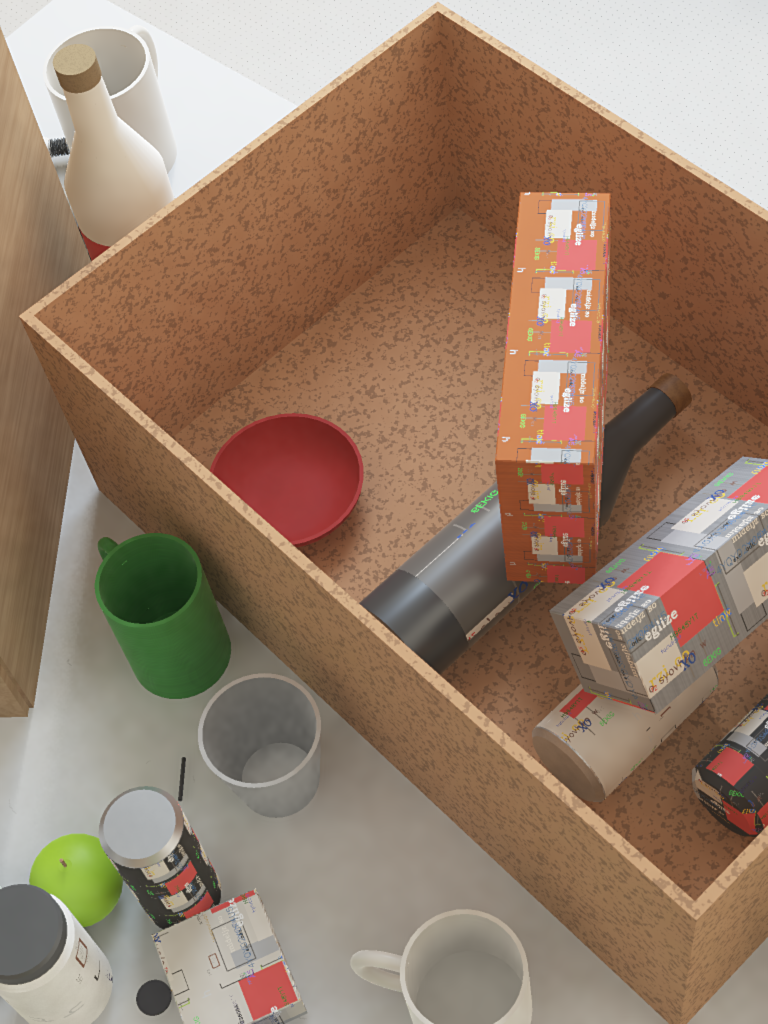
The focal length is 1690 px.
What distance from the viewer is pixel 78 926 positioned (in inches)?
41.57

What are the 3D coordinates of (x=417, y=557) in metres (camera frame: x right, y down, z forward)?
(0.024, 0.032, 1.192)

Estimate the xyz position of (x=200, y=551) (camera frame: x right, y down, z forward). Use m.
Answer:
(-0.130, 0.028, 1.204)

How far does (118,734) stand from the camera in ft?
4.007

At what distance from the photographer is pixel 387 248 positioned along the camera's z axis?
1409 millimetres

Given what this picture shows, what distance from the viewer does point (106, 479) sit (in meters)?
1.287

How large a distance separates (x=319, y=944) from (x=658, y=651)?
301 millimetres

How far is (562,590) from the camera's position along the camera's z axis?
1242mm

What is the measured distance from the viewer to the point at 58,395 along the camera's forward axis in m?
1.221

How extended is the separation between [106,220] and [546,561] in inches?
16.26

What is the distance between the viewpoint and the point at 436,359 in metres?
1.365

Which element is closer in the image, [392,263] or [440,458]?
[440,458]

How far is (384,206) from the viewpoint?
1369mm

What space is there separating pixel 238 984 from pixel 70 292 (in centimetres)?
47.6

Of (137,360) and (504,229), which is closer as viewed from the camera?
(137,360)

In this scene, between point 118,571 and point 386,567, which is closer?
point 118,571

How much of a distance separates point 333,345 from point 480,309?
124 mm
